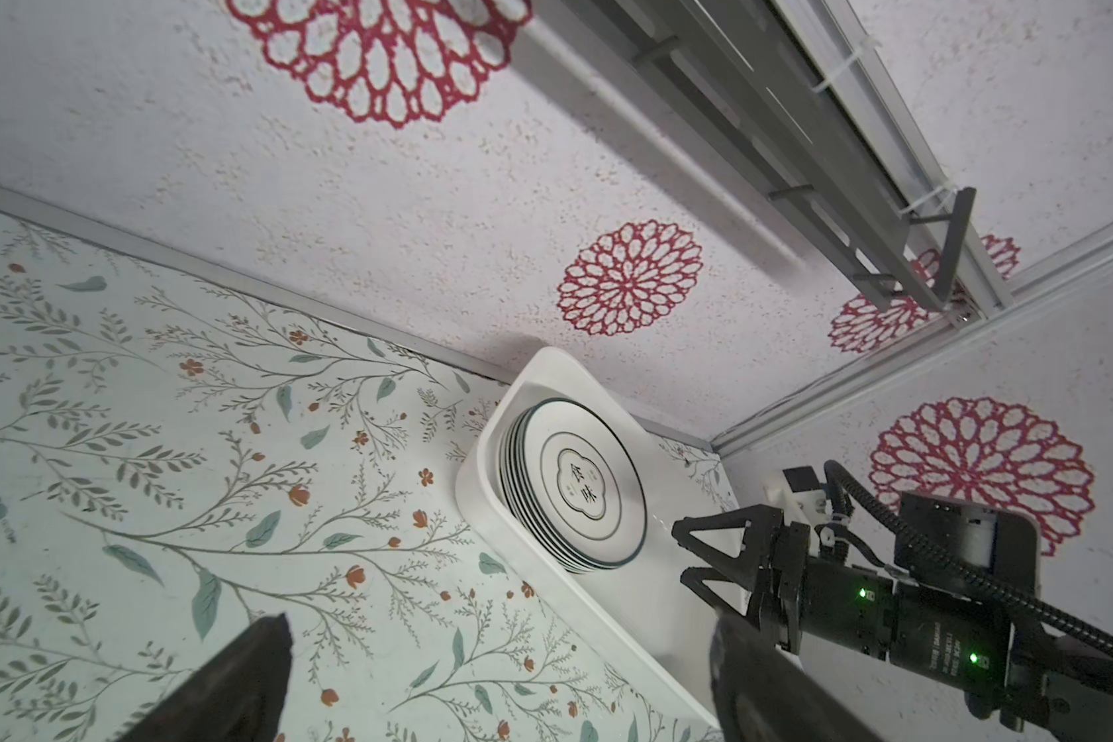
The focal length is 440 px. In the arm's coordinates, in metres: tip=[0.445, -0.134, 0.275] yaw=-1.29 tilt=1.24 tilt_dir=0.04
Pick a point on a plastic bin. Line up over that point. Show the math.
Plastic bin: pixel (478, 476)
Where the gripper would land: (254, 729)
Error right in the picture ≈ 0.109 m
Error up in the picture ≈ 0.163 m
Picture right, in the arm's axes = (cos(yaw), sin(yaw)) = (cos(-1.29), sin(-1.29)) = (0.277, -0.961)
Picture up, in the arm's axes = (-sin(yaw), cos(yaw)) = (0.961, 0.277)
Move = error right × picture right + error up × picture up = 0.109 × (0.277, -0.961) + 0.163 × (0.961, 0.277) = (0.187, -0.060) m
New position = tip + move = (0.445, -0.134) + (0.187, -0.060) = (0.632, -0.194) m
Length of the move = √(0.187² + (-0.060)²) = 0.196 m
Lined up before the move (within 0.02 m)? 0.196 ≥ 0.02, so no
